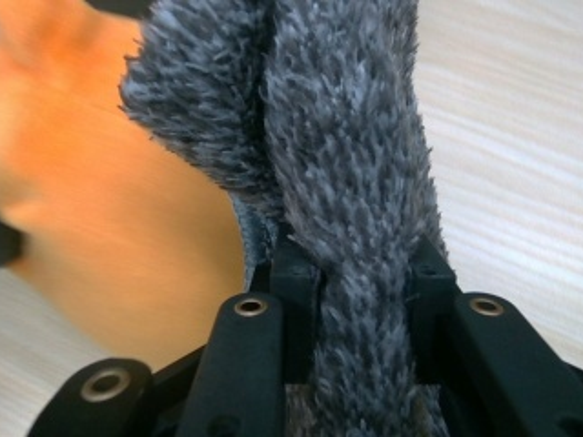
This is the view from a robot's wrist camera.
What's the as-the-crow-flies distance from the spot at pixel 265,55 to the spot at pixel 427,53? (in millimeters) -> Roughly 214 mm in a straight line.
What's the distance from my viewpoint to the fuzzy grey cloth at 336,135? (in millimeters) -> It's 72 mm away.
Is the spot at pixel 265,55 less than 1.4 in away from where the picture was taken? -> No
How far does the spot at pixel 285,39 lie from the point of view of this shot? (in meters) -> That's 0.071 m.
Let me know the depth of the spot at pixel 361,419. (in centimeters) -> Roughly 7.4 cm.
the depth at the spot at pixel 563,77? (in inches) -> It's 9.5 in away.
